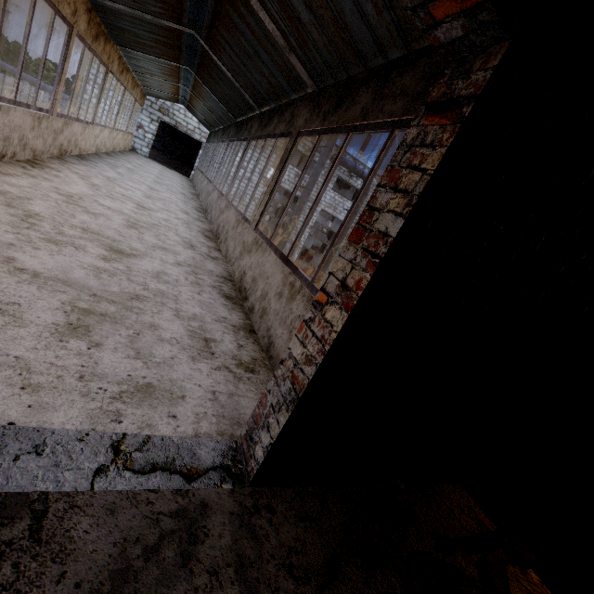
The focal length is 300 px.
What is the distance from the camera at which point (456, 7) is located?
101 cm

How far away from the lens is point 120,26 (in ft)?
20.9

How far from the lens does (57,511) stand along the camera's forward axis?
1.11 m

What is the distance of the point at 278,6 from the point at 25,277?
369 centimetres

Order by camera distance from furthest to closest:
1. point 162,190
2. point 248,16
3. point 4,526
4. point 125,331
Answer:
point 162,190
point 248,16
point 125,331
point 4,526

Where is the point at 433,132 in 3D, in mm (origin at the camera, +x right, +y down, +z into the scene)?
(548, -659, 1188)

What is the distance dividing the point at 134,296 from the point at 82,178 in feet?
15.2

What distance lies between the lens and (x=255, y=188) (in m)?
5.22

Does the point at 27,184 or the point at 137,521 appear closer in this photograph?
the point at 137,521

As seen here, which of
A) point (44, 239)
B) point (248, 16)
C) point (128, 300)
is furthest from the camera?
point (248, 16)

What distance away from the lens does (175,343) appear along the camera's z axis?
242cm

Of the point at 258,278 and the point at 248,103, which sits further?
the point at 248,103

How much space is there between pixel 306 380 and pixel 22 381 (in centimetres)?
145

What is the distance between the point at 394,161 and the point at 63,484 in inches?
76.6

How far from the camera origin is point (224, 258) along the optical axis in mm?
5473

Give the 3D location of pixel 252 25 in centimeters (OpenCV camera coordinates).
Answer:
(-59, -364, 399)

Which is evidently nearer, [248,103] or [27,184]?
[27,184]

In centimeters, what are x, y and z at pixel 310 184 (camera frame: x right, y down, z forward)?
(88, -741, 1952)

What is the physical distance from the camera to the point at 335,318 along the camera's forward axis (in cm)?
136

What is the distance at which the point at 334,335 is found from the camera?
1.33 meters

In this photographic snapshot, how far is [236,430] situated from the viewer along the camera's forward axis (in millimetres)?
1899

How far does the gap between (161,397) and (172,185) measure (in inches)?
453

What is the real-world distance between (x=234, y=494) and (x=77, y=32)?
797 centimetres
